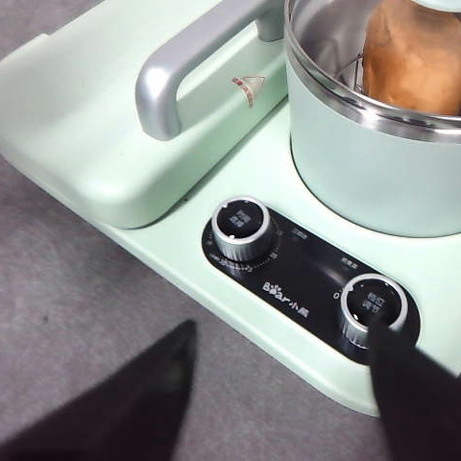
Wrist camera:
Query: Is the nudged handle at (x=189, y=48) located on the left relative to the gripper in this image? Answer yes or no.
Result: yes
Query: What's the distance between the gripper's fingertips and the orange-brown potato at (x=420, y=61)? I need it in centimeters.
Result: 16.0 centimetres
Query: How far is it, along the gripper's heading, from the fingertips to the nudged handle at (x=189, y=48)? I need it in centimeters.
Result: 16.0 centimetres
